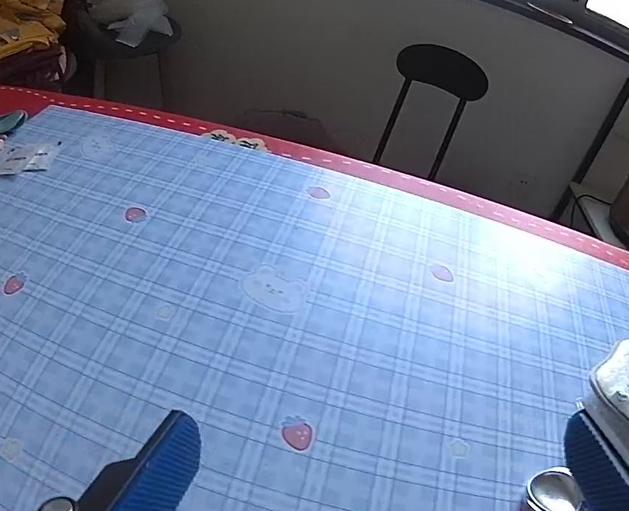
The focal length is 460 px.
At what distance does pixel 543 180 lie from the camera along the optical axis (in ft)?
4.78

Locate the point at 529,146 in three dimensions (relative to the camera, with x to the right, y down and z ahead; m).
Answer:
(0.701, -0.376, 1.378)

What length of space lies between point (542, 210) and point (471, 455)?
1.44 m

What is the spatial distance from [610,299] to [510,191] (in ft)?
3.55

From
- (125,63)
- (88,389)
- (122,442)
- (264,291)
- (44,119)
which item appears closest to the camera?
(122,442)

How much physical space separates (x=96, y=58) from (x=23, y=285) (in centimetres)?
82.5

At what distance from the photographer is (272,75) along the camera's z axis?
1324mm

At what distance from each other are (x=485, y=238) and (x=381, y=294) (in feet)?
0.62

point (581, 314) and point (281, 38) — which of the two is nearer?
point (581, 314)

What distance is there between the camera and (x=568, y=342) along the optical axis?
45.2 centimetres

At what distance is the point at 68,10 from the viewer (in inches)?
36.54

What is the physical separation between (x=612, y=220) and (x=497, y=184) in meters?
0.43

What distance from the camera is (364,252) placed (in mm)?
508

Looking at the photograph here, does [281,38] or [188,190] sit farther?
[281,38]

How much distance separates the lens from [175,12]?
1197mm

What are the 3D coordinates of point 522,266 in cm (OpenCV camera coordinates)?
(26.0, 1.1, 53.5)

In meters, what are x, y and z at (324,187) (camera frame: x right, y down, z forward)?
(0.012, -0.087, 0.585)

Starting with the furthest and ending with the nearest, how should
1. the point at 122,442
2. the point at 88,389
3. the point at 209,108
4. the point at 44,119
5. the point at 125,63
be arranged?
1. the point at 209,108
2. the point at 125,63
3. the point at 44,119
4. the point at 88,389
5. the point at 122,442

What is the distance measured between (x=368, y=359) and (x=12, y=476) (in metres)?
0.33

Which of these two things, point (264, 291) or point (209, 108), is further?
point (209, 108)

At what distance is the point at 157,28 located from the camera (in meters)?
1.04

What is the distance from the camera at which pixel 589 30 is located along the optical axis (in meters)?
1.15

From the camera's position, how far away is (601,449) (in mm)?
81
